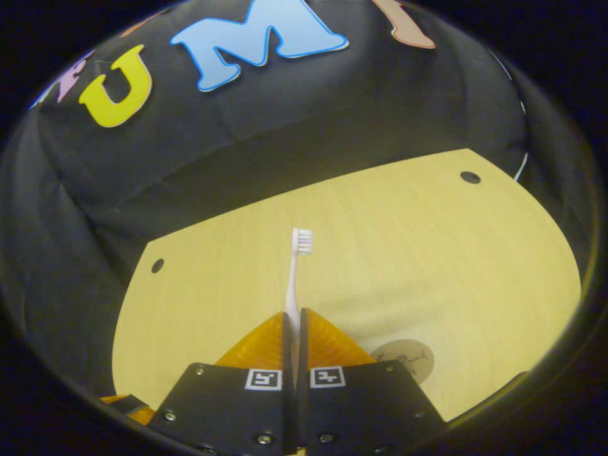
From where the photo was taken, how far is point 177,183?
0.520 meters

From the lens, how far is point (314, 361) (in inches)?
3.13

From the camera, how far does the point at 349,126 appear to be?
42.4 centimetres

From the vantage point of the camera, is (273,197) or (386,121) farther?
(273,197)

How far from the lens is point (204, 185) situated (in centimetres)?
53.1

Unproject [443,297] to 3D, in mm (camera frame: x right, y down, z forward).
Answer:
(190, 98, 220)

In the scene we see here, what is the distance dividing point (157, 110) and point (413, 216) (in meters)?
0.648

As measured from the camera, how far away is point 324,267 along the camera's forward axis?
0.333 metres

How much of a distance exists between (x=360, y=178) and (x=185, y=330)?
0.553m

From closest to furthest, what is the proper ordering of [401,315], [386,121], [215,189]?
[401,315] → [386,121] → [215,189]

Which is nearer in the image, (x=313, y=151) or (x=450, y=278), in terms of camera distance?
(x=450, y=278)

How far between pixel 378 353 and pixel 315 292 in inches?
5.61

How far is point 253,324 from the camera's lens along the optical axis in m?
0.288

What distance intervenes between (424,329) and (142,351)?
1.800ft

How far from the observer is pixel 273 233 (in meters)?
0.449

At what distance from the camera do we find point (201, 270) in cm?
44.0

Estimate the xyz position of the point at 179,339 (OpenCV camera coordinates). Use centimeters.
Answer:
(-24.3, 24.5, 29.9)

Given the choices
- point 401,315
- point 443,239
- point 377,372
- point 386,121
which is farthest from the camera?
point 386,121

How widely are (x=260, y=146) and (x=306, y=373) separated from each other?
0.495 m

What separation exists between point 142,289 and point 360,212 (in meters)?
0.640

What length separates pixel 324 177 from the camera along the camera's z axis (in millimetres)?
531

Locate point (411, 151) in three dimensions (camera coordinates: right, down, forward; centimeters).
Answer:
(29.0, -24.0, 47.7)

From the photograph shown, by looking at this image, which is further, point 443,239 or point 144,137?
point 144,137
